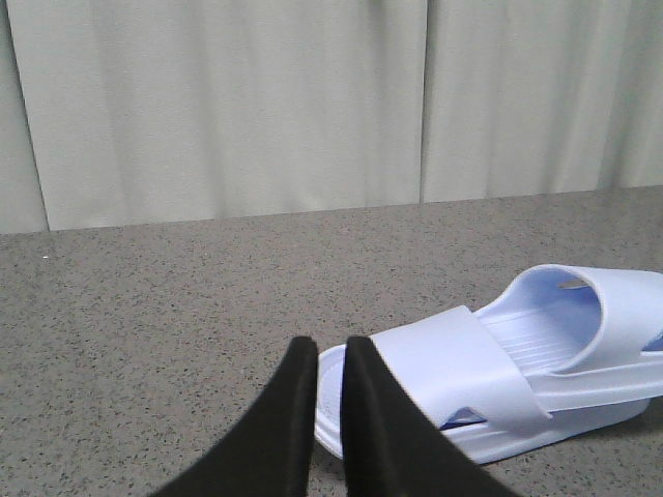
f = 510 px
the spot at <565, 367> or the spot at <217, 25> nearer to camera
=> The spot at <565, 367>
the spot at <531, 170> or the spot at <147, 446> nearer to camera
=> The spot at <147, 446>
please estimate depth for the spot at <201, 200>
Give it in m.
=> Approx. 0.60 m
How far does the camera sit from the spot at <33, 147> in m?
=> Approx. 0.53 m
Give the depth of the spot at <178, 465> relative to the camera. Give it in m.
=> Approx. 0.30 m
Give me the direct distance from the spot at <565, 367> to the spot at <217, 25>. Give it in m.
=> Approx. 0.45 m
